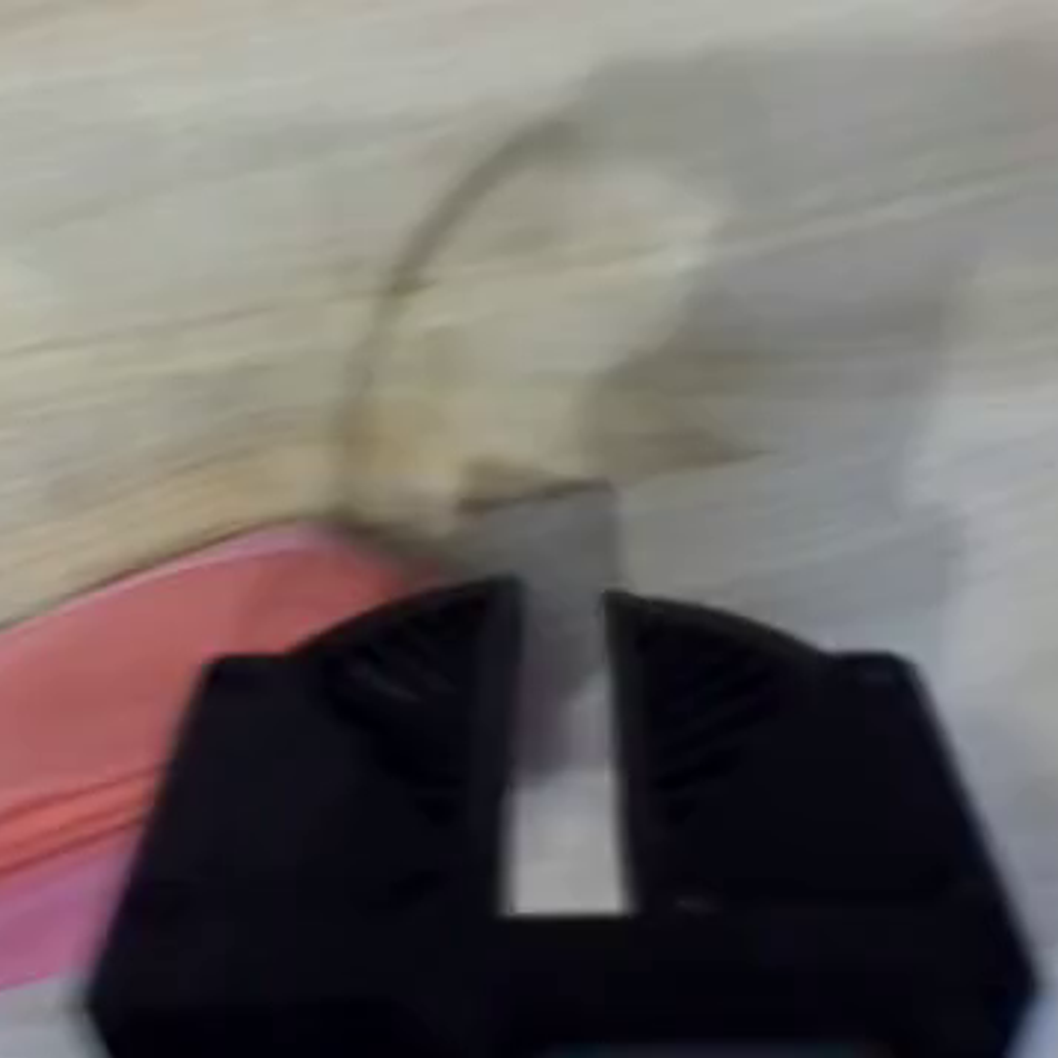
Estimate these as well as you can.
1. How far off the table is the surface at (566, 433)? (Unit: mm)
0
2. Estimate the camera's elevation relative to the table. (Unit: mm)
262
